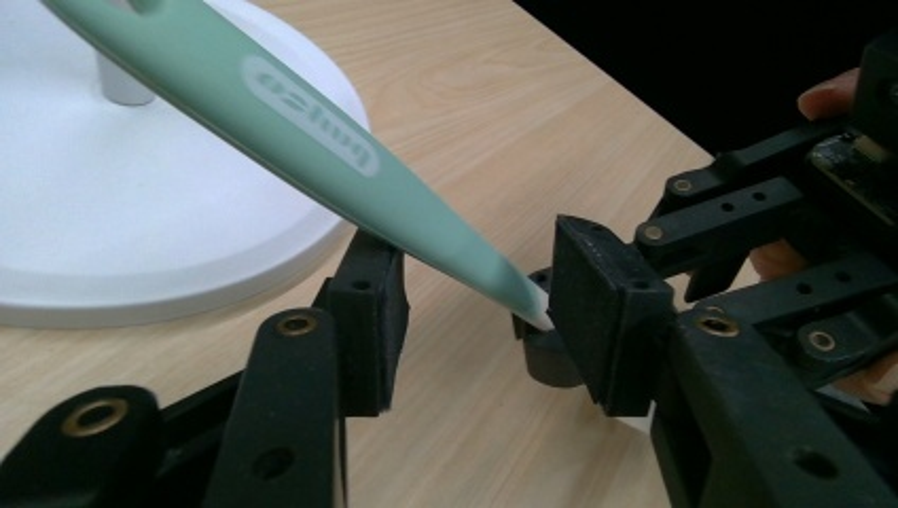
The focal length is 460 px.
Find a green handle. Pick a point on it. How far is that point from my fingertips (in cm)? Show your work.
Where the fingertips would meet: pixel (490, 262), depth ~ 11.2 cm
Green handle: pixel (308, 128), depth ~ 6.8 cm
Ahead = object depth - fingertip depth = 6.8 - 11.2 = -4.4 cm
Right of the fingertips ~ -3.1 cm
Down from the fingertips ~ -2.1 cm
Distance = sqrt(ahead**2 + right**2 + down**2) = sqrt((-4.4)**2 + (-3.1)**2 + (-2.1)**2) = 5.8 cm
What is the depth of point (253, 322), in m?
0.166
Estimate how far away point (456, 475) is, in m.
0.162
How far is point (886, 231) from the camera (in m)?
0.119
